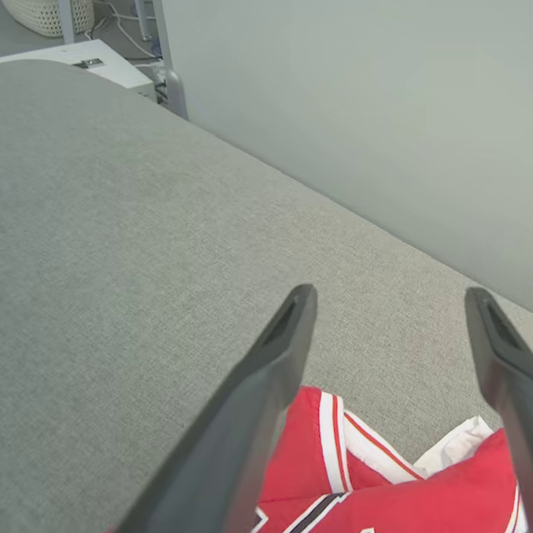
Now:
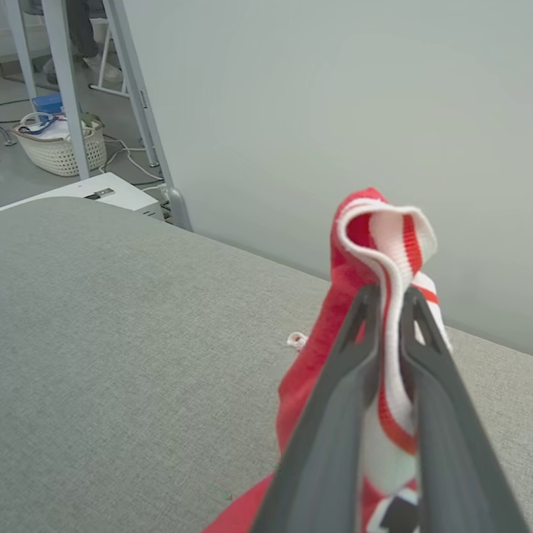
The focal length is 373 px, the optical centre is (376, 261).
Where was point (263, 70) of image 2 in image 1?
out of view
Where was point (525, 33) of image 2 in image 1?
out of view
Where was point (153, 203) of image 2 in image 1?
[147, 83]
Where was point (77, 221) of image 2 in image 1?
[69, 92]
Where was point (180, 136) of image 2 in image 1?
[187, 9]
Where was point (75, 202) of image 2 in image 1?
[64, 70]
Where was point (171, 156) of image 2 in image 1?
[173, 32]
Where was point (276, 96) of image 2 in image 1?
out of view
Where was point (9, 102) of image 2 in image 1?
out of view
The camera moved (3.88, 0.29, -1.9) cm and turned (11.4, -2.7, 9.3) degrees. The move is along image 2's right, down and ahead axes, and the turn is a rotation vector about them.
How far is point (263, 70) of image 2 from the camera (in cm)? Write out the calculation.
Same point in image 1: out of view, so can't triangulate
Depth ≈ 58.3 cm
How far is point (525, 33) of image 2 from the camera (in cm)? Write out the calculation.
Same point in image 1: out of view, so can't triangulate
Depth ≈ 41.1 cm
